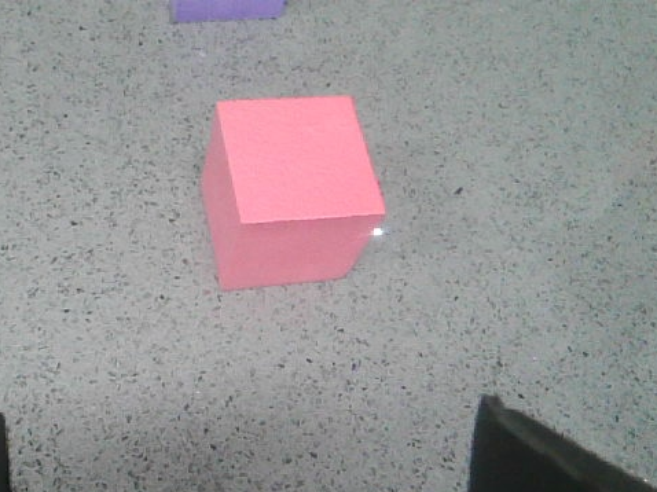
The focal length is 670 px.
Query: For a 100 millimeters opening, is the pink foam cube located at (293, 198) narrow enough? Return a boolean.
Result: true
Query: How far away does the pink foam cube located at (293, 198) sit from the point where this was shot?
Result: 261 millimeters
